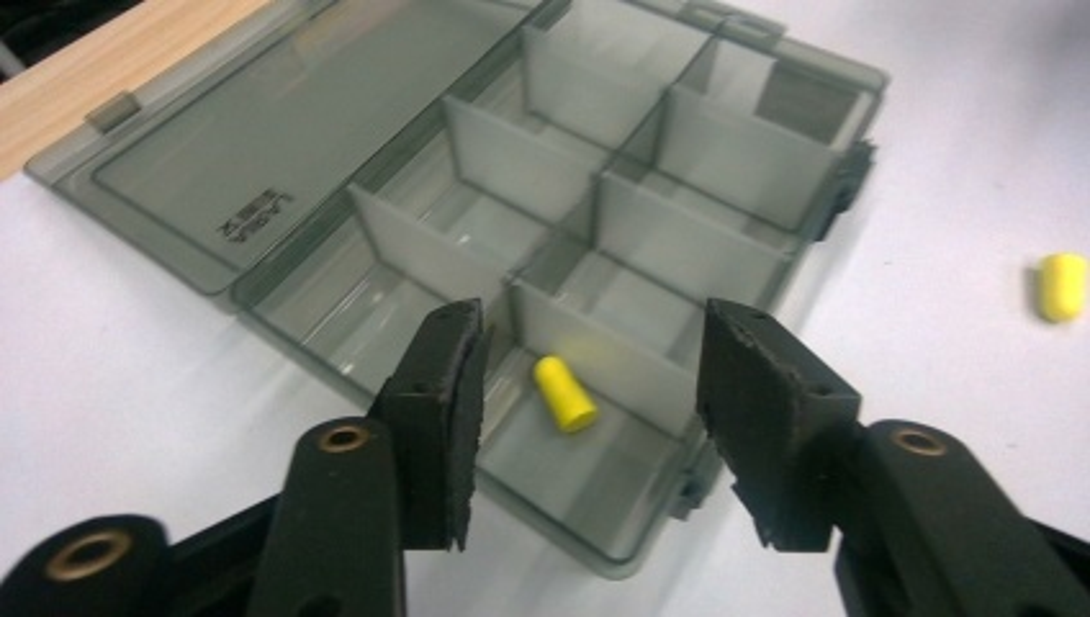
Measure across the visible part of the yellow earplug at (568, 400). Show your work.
True size ≈ 2.4 cm
Edge pixels: (547, 359), (582, 428)
Size in pixels = sqrt((582 - 547)^2 + (428 - 359)^2) = 77 px
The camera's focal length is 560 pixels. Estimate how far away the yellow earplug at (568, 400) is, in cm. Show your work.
Depth = focal length * true size / size in pixels = 560 * 2.4 / 77 = 17.5 cm
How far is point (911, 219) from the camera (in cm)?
22.3
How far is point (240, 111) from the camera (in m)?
0.247
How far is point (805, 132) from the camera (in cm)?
23.0
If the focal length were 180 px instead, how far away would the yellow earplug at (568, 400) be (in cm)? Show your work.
Depth = focal length * true size / size in pixels = 180 * 2.4 / 77 = 5.6 cm
